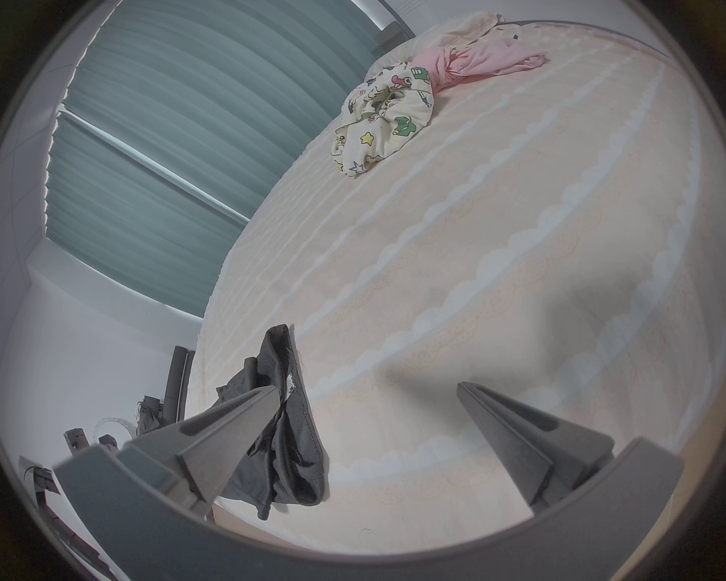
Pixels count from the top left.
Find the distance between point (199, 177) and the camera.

roughly 1101 mm

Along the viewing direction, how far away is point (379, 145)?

roughly 248 mm

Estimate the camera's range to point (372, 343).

roughly 153 mm

